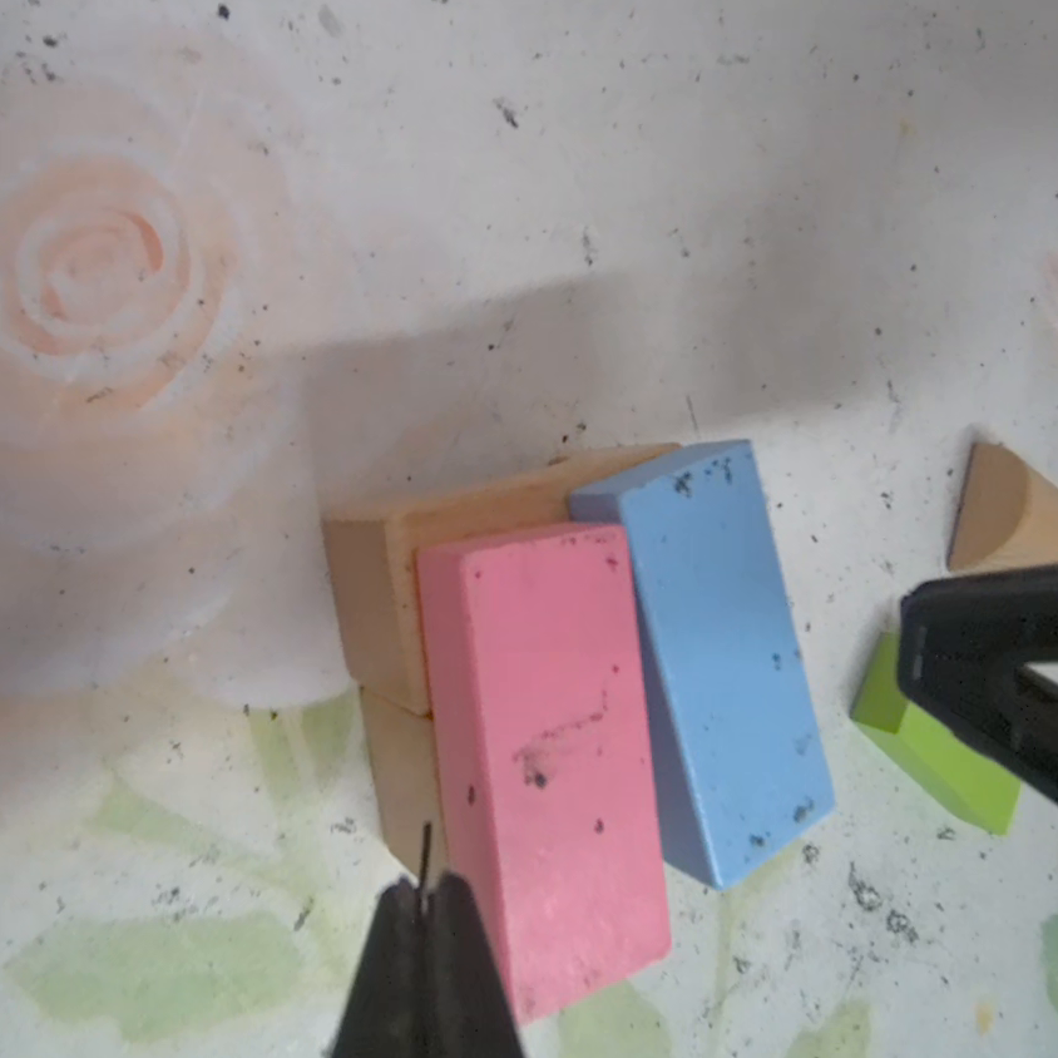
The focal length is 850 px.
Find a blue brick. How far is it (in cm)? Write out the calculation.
Location: (720, 654)
Edges: (654, 458), (765, 861)
Size in the image = sqrt((765 - 654)^2 + (861 - 458)^2) = 418 px
True size: about 6.3 cm
Depth = focal length * true size / size in the image = 850 * 6.3 / 418 = 12.8 cm
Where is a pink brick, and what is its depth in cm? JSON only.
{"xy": [538, 759], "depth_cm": 11.7}
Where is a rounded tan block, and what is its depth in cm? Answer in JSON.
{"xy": [1014, 517], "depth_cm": 21.7}
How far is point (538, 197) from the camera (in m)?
0.175
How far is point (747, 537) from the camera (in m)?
0.136
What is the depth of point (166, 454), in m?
0.140
